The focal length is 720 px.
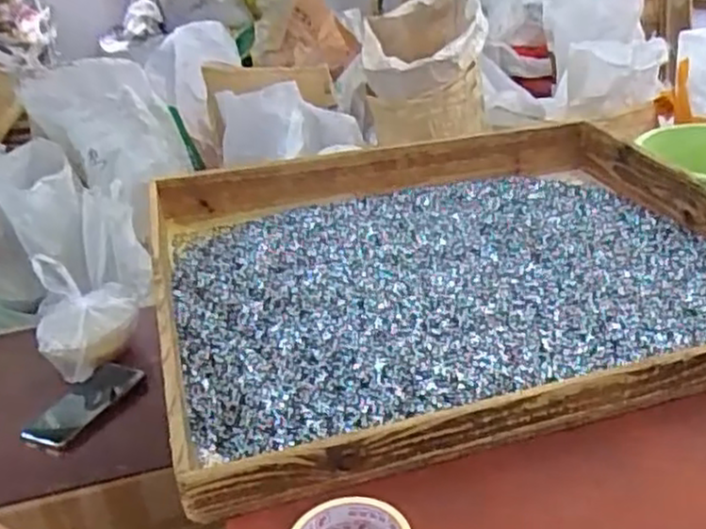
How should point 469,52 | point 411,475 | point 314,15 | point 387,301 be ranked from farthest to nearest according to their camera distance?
point 314,15 → point 469,52 → point 387,301 → point 411,475

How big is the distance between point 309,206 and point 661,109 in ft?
4.561

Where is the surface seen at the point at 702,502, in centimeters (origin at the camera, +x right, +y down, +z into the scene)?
(29.7, 20.2, 58.0)

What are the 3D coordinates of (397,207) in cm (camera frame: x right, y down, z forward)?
(6.9, -8.6, 110.5)

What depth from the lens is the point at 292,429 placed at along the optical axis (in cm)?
66.0

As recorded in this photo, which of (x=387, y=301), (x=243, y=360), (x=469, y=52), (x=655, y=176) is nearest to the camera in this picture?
(x=243, y=360)

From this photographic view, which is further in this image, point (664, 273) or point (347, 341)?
point (664, 273)

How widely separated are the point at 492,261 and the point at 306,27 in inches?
80.64

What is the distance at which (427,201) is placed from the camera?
3.649 feet

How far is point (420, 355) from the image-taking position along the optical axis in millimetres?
748

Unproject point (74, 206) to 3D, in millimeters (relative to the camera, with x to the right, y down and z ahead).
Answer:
(-704, -147, 1911)

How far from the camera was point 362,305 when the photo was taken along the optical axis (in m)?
0.835

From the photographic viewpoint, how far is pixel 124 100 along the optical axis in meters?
1.978

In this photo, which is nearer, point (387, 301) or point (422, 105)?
point (387, 301)

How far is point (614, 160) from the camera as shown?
44.84 inches

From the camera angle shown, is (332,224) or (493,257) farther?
(332,224)

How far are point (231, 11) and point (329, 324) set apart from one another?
88.94 inches

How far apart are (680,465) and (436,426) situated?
22.6 centimetres

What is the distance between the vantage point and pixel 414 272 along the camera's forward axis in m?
0.914

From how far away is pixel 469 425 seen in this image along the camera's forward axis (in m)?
0.629

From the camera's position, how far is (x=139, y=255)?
195.7 centimetres

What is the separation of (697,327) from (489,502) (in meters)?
0.328

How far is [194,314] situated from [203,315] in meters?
0.011
